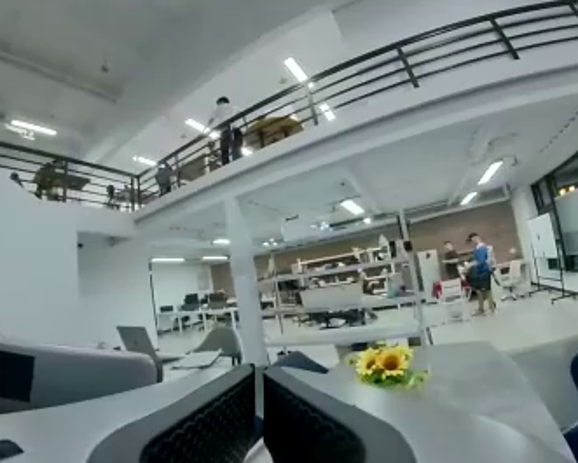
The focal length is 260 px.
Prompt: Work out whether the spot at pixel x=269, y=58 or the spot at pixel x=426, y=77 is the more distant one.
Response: Looks like the spot at pixel x=269, y=58.

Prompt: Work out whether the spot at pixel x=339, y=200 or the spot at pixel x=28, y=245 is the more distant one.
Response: Looks like the spot at pixel x=339, y=200.

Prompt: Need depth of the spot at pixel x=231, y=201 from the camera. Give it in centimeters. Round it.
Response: It's 349 cm away.

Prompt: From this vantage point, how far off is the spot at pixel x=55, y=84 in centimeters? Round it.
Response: Close to 328 cm.

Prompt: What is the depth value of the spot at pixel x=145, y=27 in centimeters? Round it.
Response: Its depth is about 304 cm.

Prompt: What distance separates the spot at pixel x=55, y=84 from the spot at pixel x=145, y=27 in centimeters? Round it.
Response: Approximately 208 cm.

